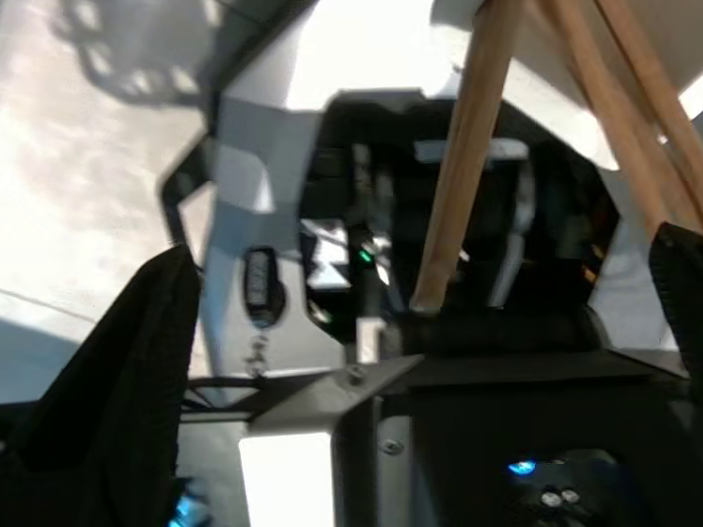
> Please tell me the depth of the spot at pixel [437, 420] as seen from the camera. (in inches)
It's roughly 14.6 in from the lens.
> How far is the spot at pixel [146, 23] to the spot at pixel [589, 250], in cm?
That's roughly 54.6 cm.
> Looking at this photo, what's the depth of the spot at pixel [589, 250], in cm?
70.2 cm or so.
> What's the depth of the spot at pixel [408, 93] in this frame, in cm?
About 53.1 cm.
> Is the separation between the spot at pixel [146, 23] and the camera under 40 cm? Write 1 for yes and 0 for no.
0
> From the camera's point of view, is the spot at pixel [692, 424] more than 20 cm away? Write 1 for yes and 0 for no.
1
